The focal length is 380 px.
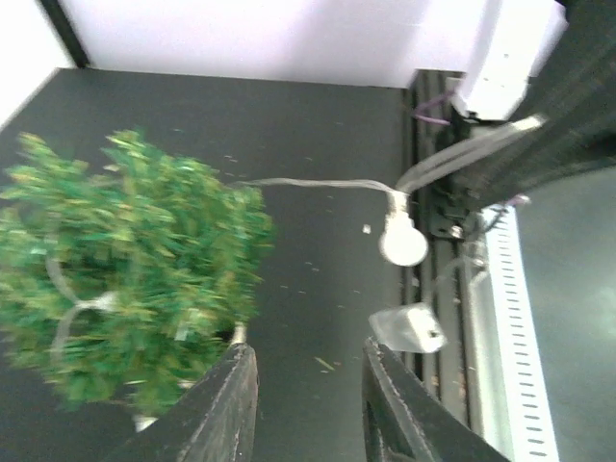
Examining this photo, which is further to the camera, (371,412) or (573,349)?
(573,349)

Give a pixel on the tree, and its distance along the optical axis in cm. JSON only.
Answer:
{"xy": [115, 279], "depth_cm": 22.3}

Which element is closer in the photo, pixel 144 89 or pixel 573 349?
pixel 573 349

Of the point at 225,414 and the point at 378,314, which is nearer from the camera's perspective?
the point at 225,414

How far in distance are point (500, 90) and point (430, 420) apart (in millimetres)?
436

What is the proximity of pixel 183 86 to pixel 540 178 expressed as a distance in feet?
2.431

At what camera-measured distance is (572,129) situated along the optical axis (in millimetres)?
112

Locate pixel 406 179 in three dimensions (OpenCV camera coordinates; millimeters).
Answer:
(148, -83, 578)

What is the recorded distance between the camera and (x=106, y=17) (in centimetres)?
76.5

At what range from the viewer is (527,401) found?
0.395 m

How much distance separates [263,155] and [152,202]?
0.388 m

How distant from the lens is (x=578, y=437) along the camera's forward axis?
1.231ft

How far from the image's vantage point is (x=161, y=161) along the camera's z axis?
267 mm

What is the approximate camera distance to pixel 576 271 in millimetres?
482

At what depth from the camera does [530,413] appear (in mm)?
388

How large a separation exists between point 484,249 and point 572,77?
426mm

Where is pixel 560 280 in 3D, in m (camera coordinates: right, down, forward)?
(0.319, 0.060, 0.475)

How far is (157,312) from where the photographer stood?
0.222 metres
